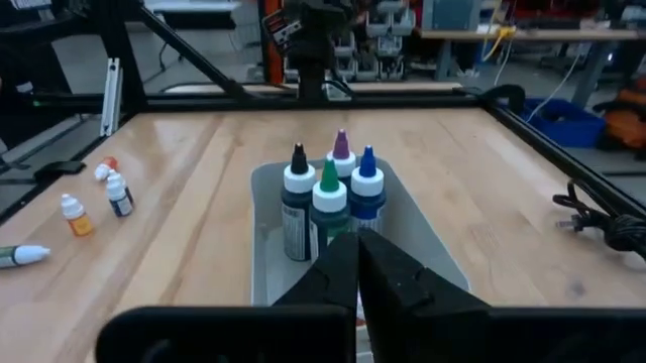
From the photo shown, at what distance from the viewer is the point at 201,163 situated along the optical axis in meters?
0.49

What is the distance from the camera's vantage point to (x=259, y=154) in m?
0.51

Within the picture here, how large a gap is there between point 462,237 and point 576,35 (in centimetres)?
247.5

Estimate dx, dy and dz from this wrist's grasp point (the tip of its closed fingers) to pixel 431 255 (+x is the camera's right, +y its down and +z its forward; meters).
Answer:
(0.068, 0.035, 0.129)

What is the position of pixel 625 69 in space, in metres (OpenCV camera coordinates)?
(2.728, -1.035, 2.933)

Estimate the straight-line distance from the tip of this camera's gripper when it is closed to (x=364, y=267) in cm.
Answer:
2.3

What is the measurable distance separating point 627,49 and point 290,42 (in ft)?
12.42

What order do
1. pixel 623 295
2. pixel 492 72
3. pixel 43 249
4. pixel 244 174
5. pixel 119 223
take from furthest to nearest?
pixel 492 72
pixel 244 174
pixel 119 223
pixel 43 249
pixel 623 295

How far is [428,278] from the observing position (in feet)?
0.22

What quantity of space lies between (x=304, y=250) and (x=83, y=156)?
1.386 feet

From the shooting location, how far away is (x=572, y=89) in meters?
2.88

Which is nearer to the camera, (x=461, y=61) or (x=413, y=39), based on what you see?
(x=413, y=39)

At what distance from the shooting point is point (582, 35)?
2074 mm

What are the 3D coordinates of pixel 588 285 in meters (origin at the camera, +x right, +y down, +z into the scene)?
(0.245, 0.095, 0.299)

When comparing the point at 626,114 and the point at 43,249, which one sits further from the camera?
the point at 626,114

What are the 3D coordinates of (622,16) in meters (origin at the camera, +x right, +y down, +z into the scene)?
(2.491, -1.394, 2.713)

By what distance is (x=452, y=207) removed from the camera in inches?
15.78

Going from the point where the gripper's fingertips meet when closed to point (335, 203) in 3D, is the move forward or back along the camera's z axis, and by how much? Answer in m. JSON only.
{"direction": "forward", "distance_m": 0.143}

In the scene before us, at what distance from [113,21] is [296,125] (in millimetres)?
367

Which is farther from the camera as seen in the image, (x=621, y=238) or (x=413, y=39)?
(x=413, y=39)

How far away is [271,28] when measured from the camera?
0.46 m

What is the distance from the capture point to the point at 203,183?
1.464 ft

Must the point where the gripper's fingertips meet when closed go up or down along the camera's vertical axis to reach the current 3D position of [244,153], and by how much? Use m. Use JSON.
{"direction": "up", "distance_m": 0.065}

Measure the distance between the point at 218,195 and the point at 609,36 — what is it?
2.74 metres

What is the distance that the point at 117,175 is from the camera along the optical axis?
0.38 meters

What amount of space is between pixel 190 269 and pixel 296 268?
0.10 m

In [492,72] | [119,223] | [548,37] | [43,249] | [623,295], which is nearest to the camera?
[623,295]
